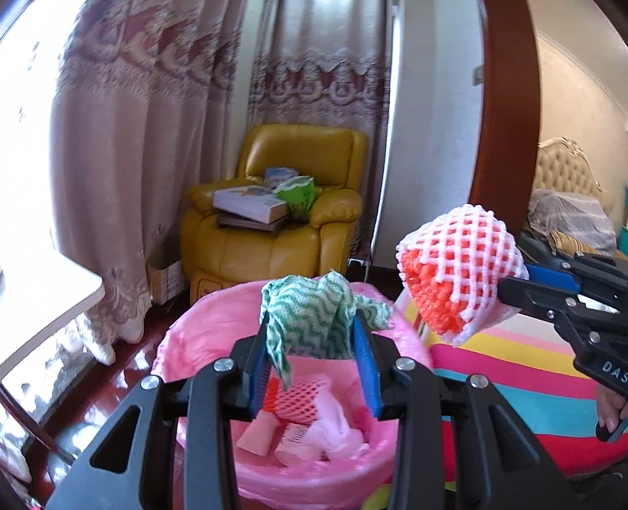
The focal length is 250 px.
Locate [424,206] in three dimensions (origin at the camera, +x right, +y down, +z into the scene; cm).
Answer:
(70.9, -31.5, 148.4)

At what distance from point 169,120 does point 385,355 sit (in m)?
1.364

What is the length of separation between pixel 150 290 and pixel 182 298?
0.202 m

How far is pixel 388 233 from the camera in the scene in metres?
1.757

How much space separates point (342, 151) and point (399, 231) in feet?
2.288

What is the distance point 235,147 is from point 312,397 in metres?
1.726

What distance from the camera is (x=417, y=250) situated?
12.6 centimetres

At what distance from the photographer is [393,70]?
4.443 ft

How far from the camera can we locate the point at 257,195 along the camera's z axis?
44.57 inches

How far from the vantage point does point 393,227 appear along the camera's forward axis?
1.729 metres

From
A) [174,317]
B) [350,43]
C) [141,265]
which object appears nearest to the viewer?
[141,265]

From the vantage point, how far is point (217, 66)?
44.54 inches

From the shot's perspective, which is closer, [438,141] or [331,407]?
[331,407]

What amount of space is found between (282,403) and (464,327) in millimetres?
265

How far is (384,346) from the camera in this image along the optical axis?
3.31 inches

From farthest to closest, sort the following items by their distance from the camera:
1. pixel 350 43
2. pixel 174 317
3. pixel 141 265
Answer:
pixel 350 43 → pixel 174 317 → pixel 141 265

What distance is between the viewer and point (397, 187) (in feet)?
5.285

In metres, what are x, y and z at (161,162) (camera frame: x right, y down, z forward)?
(-0.765, -0.465, 1.033)

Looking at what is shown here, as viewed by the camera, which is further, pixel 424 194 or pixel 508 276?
pixel 424 194

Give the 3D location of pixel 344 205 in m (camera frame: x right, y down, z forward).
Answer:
(0.130, -0.214, 1.072)

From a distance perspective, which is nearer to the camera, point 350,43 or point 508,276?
point 508,276

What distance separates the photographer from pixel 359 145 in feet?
5.093

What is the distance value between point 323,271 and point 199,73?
4.221ft
